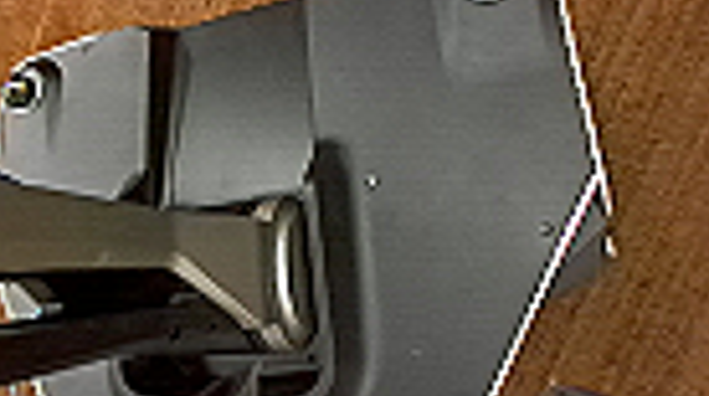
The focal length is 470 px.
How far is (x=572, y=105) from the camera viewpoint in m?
0.380

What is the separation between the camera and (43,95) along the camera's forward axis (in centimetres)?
52.8

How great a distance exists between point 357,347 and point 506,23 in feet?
0.983

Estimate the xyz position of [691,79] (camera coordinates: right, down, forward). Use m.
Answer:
(0.419, -0.148, 0.596)

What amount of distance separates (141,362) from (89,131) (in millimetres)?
262

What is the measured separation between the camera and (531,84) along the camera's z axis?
38.9 centimetres

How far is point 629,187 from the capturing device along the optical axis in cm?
60.8

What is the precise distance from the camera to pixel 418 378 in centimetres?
36.7

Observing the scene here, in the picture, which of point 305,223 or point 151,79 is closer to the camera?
point 305,223

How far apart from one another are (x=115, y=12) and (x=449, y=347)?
83.5 cm

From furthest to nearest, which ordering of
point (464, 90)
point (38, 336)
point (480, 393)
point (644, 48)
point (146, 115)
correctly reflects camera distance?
point (644, 48) > point (146, 115) > point (464, 90) > point (480, 393) > point (38, 336)

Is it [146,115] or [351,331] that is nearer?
[351,331]

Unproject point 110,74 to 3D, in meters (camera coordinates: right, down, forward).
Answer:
(-0.277, -0.141, 0.513)

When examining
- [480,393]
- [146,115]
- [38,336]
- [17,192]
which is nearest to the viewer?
[17,192]

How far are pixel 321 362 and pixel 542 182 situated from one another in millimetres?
225

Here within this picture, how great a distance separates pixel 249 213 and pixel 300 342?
5.76 inches

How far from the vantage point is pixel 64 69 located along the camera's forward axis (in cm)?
53.3

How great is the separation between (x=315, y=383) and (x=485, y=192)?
20.1cm

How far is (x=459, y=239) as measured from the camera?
380 mm

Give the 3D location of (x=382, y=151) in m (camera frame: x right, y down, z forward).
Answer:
(0.024, -0.040, 0.405)

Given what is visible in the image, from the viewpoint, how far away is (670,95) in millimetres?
601

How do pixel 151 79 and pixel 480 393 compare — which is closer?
pixel 480 393

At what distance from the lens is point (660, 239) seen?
0.598m
